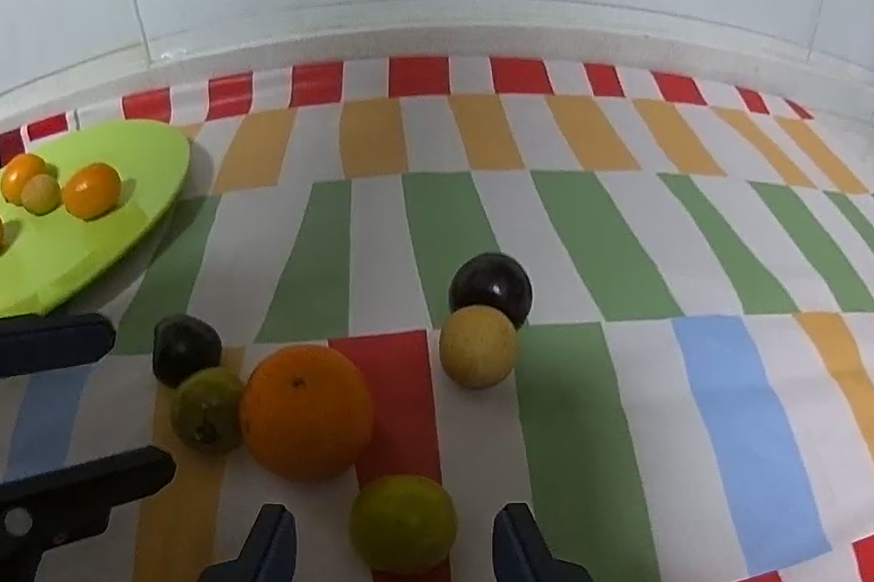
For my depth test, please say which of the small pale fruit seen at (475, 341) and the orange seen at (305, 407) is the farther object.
The small pale fruit.
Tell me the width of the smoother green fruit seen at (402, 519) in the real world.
About 29 millimetres.
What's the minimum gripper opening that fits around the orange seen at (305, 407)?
About 39 millimetres.
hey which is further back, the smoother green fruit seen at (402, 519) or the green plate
The green plate.
